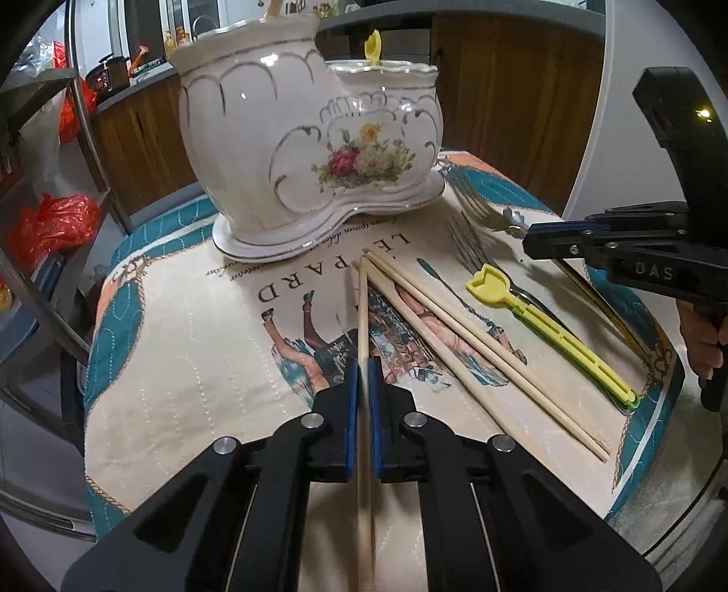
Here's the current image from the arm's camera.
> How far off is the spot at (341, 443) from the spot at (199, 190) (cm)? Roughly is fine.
About 167 cm.
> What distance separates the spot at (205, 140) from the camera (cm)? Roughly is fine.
About 10 cm.
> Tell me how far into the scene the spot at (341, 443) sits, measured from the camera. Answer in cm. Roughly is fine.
About 7 cm.
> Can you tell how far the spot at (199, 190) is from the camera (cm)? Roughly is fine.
About 131 cm.
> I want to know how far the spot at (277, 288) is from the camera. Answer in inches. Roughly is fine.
About 7 in.
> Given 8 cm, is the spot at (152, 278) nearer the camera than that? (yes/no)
No.
